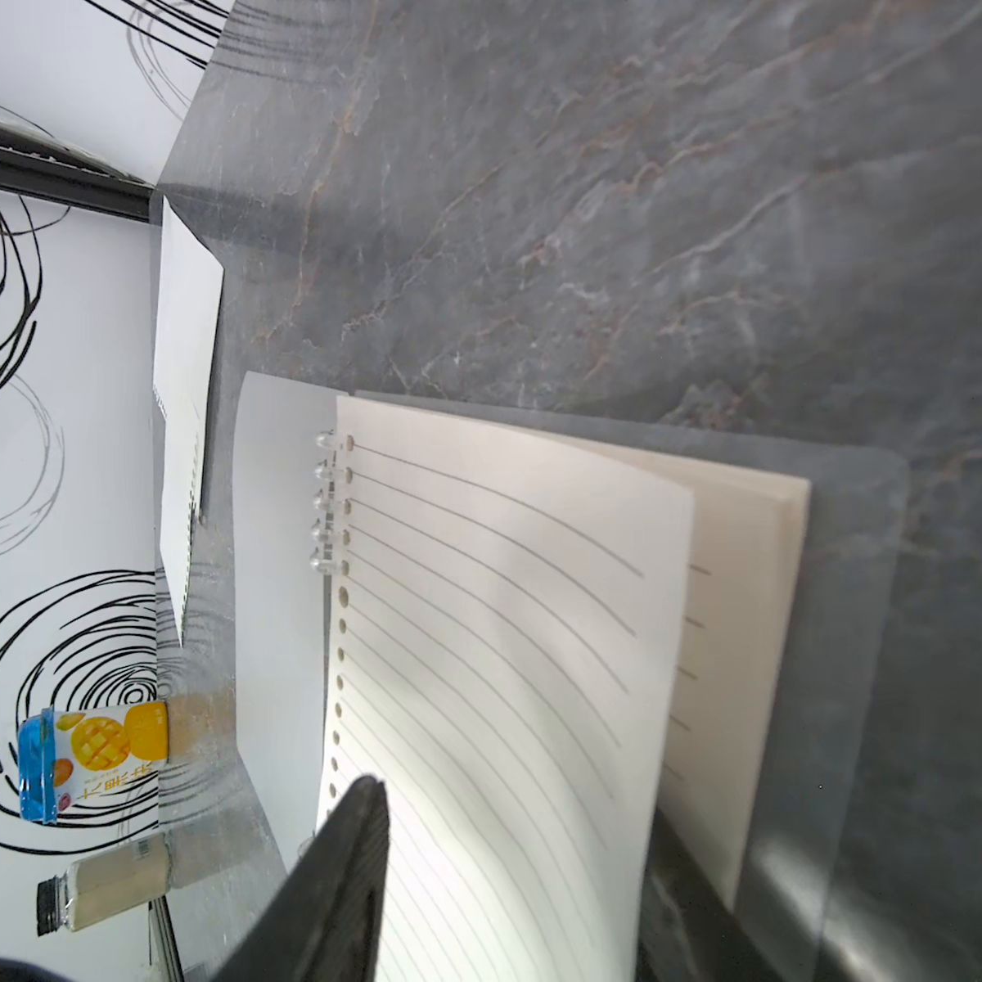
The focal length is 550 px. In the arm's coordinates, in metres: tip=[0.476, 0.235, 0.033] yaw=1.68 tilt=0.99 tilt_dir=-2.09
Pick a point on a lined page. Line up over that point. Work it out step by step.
Lined page: pixel (508, 584)
Going straight down, the gripper lands at: (559, 777)
Offset right in the image ≈ -0.016 m
Offset up in the image ≈ 0.033 m
Image right, in the arm's axes = (cos(yaw), sin(yaw)) = (cos(1.68), sin(1.68)) = (-0.109, 0.994)
Image up, in the arm's axes = (-sin(yaw), cos(yaw)) = (-0.994, -0.109)
Move = offset right × image right + offset up × image up = -0.016 × (-0.109, 0.994) + 0.033 × (-0.994, -0.109) = (-0.031, -0.020) m
Target = tip + move = (0.476, 0.235) + (-0.031, -0.020) = (0.445, 0.215) m
Distance to move = √((-0.031)² + (-0.020)²) = 0.037 m
Already lined up (within 0.02 m)? 0.037 ≥ 0.02, so no
